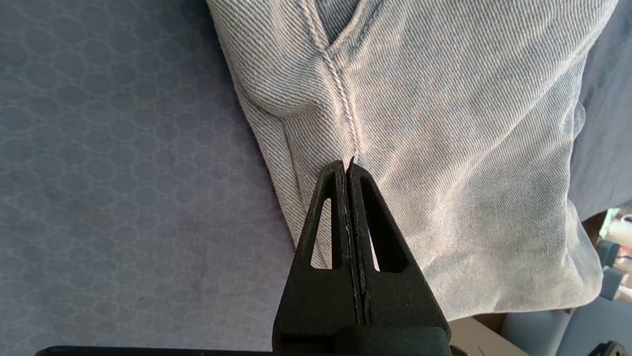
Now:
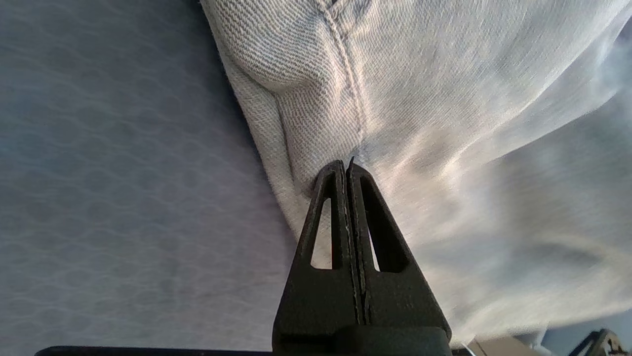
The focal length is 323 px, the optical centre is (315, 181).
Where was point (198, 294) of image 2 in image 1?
[222, 294]
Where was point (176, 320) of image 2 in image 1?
[203, 316]
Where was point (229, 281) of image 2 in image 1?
[248, 283]
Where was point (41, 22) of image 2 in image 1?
[112, 75]
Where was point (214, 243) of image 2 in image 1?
[236, 248]
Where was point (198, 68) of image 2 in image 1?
[226, 104]
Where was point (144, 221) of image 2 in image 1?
[181, 229]
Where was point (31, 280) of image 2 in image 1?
[92, 277]
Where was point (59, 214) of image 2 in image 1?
[115, 223]
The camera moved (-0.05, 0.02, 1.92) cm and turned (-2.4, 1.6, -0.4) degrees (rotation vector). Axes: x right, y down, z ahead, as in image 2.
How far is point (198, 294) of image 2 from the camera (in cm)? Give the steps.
In image 1: (222, 294)
Lens distortion: small
Corrected for the turn = (222, 294) rotated by (2.4, -1.6, 0.4) degrees = (213, 279)
Disparity in x = 213 - 198 = 15 px
Pixels from centre = 213 - 315 = -102 px
Depth = (focal length · move right - pixels from centre · move ahead) / disparity = (323 · (-0.05) - (-102) · 1.92) / 15 = (-16.15 - (-195.84)) / 15 = 179.69 / 15 = 12.0 cm
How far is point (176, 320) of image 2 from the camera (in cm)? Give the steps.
In image 1: (203, 316)
Lens distortion: small
Corrected for the turn = (203, 316) rotated by (2.4, -1.6, 0.4) degrees = (194, 301)
Disparity in y = 301 - 320 = -19 px
Pixels from centre = 301 - 181 = 120 px
Depth = (focal length · move down - pixels from centre · move ahead) / disparity = (323 · 0.02 - 120 · 1.92) / (-19) = (6.46 - 230.4) / (-19) = -223.94 / (-19) = 11.8 cm
